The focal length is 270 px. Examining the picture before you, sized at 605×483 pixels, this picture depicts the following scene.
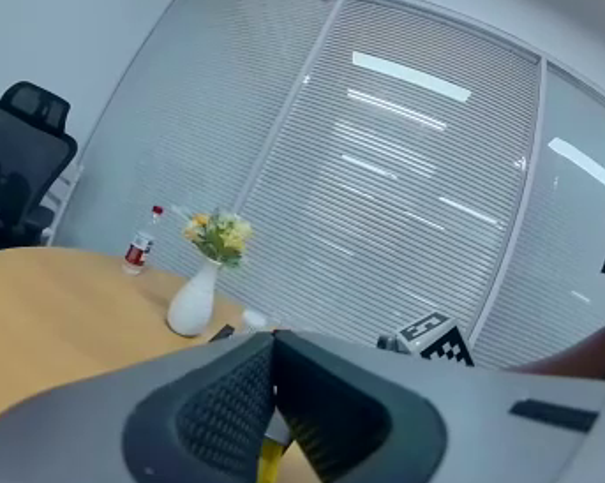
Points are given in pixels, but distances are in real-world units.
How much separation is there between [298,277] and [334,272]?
0.462ft

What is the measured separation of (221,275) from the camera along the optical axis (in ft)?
3.657

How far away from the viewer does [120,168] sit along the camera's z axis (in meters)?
1.195

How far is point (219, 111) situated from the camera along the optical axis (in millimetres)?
1131

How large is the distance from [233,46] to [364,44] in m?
0.677

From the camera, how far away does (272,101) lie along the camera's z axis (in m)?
1.100

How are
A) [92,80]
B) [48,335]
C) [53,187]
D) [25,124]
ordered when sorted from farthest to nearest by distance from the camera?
1. [53,187]
2. [92,80]
3. [25,124]
4. [48,335]

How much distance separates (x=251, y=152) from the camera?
1.110 m

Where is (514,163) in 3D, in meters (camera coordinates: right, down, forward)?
(0.920, -0.297, 0.976)

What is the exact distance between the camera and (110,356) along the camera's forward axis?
401 millimetres

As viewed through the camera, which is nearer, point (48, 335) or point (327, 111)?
point (48, 335)

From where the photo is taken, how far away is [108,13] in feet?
3.174

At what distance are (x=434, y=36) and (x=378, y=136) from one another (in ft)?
2.110

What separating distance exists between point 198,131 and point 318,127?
0.581 meters

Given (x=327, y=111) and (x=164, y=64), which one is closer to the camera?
(x=327, y=111)

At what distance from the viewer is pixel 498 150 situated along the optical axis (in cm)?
98.4

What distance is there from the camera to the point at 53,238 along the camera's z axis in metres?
1.225

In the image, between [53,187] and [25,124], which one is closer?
[25,124]

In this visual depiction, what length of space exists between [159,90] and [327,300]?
1.370 metres

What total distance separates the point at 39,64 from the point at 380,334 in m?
2.128

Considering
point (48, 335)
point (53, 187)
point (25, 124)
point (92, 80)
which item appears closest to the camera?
point (48, 335)

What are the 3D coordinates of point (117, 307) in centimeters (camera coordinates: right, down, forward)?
(-42.8, 17.2, 54.4)

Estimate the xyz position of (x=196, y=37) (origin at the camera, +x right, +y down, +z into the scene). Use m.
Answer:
(-0.582, -1.147, 1.154)
